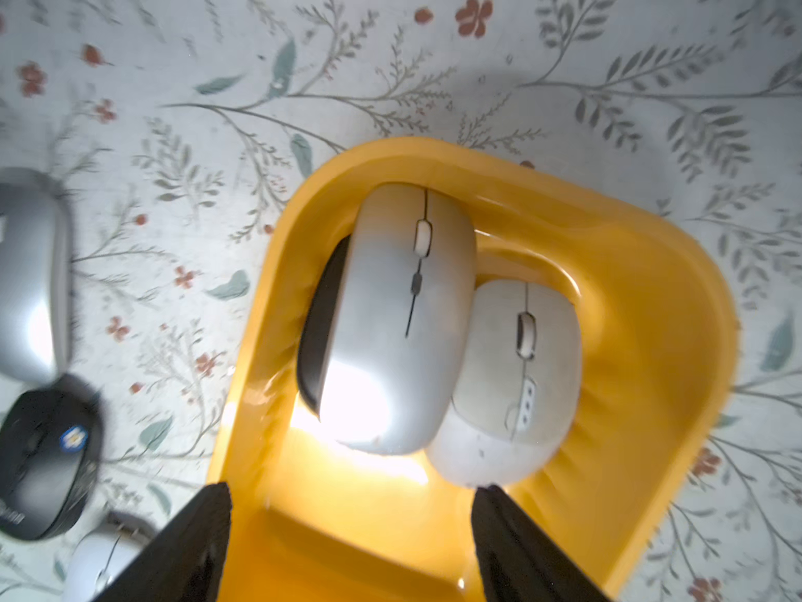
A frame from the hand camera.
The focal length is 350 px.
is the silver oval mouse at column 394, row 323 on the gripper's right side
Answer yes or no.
yes

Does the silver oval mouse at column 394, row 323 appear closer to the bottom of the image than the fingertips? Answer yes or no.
no

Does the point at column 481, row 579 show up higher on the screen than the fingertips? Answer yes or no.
no

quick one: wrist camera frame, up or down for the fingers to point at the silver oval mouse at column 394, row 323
up

